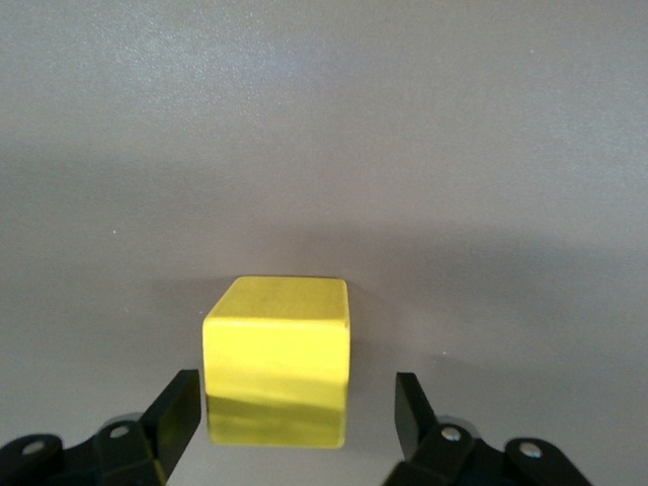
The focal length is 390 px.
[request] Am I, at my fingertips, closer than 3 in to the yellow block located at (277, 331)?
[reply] yes
